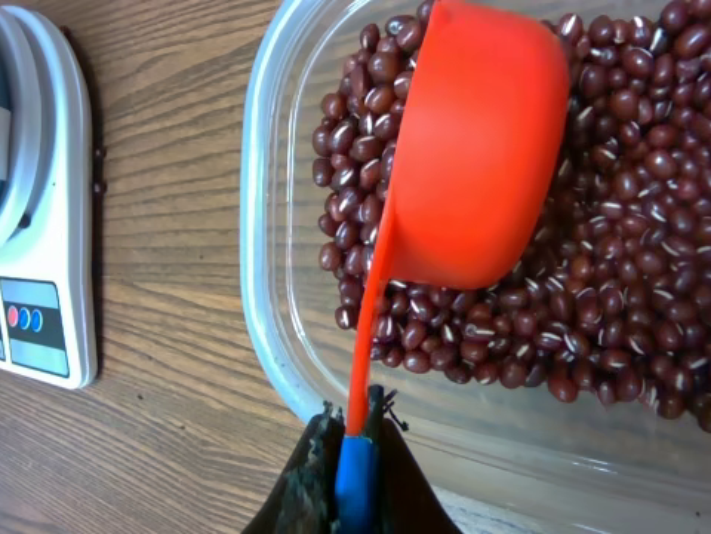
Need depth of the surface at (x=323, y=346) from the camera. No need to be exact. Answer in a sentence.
Looking through the camera, the surface at (x=323, y=346) is about 20 cm away.
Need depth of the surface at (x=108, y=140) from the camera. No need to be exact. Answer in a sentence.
Looking through the camera, the surface at (x=108, y=140) is about 27 cm away.
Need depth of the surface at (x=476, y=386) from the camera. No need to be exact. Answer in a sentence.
Looking through the camera, the surface at (x=476, y=386) is about 16 cm away.
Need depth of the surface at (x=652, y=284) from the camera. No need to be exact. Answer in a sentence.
Looking through the camera, the surface at (x=652, y=284) is about 10 cm away.
